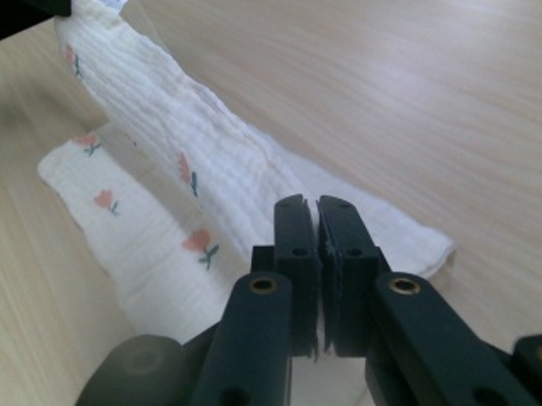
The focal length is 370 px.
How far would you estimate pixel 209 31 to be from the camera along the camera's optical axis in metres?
0.390

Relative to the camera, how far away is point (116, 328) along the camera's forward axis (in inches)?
7.63

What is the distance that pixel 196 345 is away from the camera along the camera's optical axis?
0.062 meters

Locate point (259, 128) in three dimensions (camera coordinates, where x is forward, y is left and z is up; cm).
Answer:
(27.8, 0.9, 5.6)

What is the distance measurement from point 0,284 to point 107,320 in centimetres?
8.3

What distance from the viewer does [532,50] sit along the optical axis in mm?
279

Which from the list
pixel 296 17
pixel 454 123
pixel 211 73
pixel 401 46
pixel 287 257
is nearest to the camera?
pixel 287 257

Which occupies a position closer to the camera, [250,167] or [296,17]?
[250,167]

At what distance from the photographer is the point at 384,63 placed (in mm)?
301

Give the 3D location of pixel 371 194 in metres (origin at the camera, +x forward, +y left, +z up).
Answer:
(0.220, -0.060, 0.005)

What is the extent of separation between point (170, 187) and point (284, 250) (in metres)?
0.186

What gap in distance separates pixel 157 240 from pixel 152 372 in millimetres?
179

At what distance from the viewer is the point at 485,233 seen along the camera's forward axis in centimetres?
19.2

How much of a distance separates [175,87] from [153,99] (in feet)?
0.051

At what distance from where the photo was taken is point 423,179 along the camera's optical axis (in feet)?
0.724

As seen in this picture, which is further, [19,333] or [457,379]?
[19,333]

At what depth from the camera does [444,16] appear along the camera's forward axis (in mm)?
330

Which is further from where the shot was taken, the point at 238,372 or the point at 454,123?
the point at 454,123

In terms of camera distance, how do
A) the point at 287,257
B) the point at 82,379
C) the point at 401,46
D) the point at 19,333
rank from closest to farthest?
the point at 287,257 < the point at 82,379 < the point at 19,333 < the point at 401,46

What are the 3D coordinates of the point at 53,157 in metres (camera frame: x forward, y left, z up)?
(0.299, 0.175, 0.037)

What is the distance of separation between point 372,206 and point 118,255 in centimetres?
15.4

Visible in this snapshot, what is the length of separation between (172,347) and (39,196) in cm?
26.4

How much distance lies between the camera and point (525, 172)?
0.211 metres
